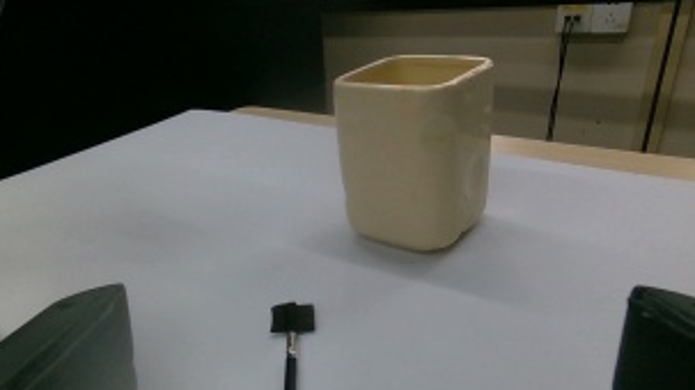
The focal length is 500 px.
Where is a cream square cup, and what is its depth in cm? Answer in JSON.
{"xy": [414, 102], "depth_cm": 27.6}
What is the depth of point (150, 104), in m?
1.047
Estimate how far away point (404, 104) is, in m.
0.280
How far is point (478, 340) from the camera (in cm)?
26.0
